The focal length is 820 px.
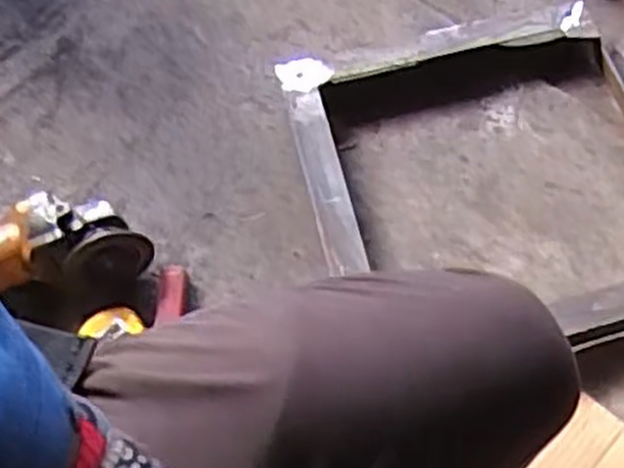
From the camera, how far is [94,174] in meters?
0.968

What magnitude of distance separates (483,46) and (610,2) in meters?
0.195

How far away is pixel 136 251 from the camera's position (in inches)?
33.06

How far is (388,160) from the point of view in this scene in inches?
35.71

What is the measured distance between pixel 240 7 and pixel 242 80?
0.121 meters

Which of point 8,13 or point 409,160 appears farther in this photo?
point 8,13

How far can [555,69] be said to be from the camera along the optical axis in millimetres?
950

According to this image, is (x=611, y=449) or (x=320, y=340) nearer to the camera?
(x=320, y=340)

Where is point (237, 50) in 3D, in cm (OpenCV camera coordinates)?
(-8.6, -22.2, 102.7)

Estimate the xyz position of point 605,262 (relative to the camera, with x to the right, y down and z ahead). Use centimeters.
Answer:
(30.3, 2.9, 80.8)

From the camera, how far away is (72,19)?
1.099 meters

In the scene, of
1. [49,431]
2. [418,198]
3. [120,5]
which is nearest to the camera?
[49,431]

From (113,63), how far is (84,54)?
4.0cm

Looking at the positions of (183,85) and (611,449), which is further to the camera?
(183,85)

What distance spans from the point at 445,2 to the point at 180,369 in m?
0.725

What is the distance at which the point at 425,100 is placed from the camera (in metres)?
0.988

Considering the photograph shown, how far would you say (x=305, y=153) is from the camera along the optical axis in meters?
0.898

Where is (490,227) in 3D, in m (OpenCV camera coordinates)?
(0.188, -0.007, 0.840)

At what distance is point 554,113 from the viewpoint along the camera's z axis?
2.920ft

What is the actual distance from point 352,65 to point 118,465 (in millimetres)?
688

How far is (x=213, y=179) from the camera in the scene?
37.20 inches

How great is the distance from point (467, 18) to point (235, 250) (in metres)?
0.390

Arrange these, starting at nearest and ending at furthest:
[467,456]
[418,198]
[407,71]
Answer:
[467,456]
[418,198]
[407,71]
